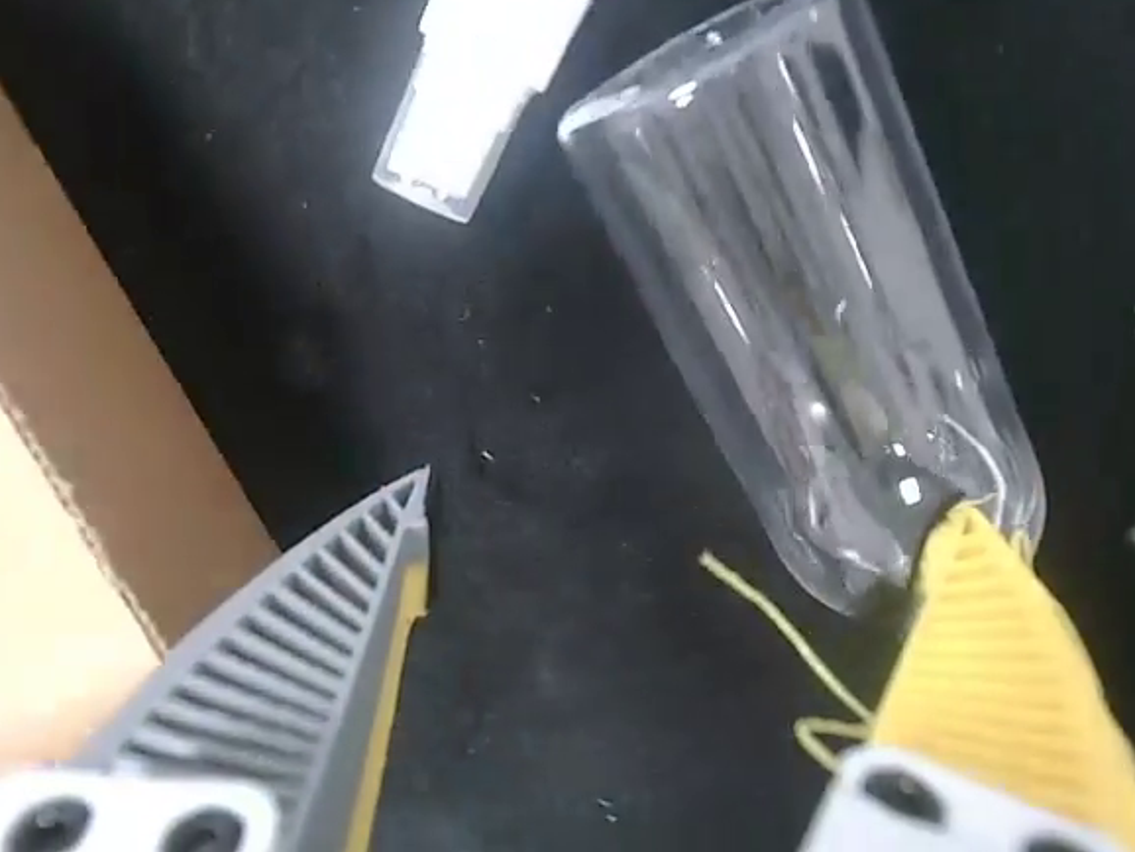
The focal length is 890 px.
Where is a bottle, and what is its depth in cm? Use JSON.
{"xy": [811, 285], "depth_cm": 15.3}
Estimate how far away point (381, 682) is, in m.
0.10
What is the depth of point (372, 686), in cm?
9.8
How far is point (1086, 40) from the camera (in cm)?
15.2
